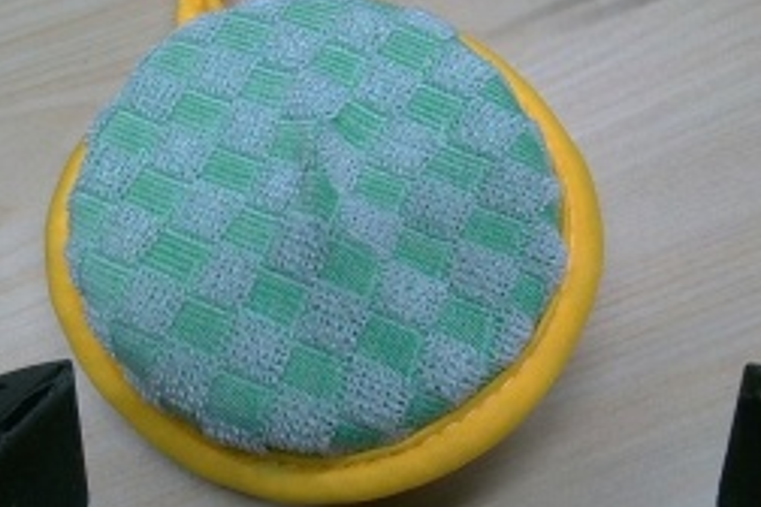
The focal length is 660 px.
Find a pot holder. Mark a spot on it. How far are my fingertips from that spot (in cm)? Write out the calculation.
Where the fingertips would meet: pixel (397, 393), depth ≈ 11.4 cm
Pot holder: pixel (321, 239), depth ≈ 12.9 cm
Forward = object depth - fingertip depth = 12.9 - 11.4 = 1.5 cm
Right of the fingertips ≈ -1.4 cm
Down from the fingertips ≈ -2.9 cm
Straight-line distance = √(forward² + right² + down²) = √(1.5² + (-1.4)² + (-2.9)²) = 3.6 cm
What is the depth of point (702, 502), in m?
0.143
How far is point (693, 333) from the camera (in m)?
0.154
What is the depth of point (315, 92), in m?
0.140
